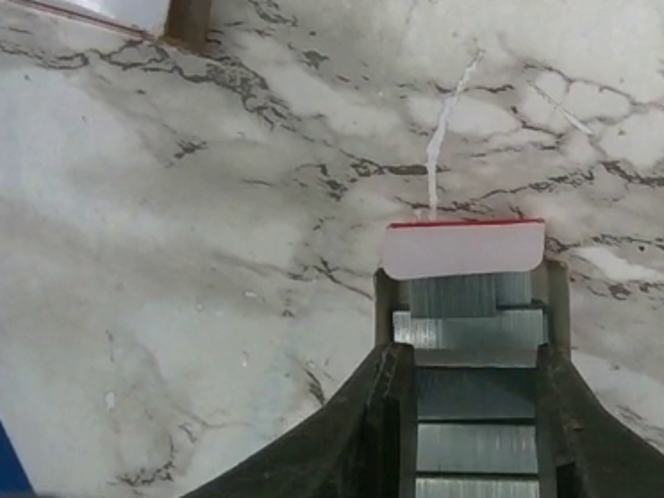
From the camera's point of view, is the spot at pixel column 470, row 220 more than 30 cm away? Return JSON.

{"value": false}

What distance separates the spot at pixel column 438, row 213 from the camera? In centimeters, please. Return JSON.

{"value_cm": 17.7}

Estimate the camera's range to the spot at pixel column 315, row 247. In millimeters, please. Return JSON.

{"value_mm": 186}

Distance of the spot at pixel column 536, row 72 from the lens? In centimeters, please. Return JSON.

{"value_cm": 16.4}

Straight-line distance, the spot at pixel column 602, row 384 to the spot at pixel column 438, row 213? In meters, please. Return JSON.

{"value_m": 0.056}

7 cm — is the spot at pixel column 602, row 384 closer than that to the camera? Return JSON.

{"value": false}

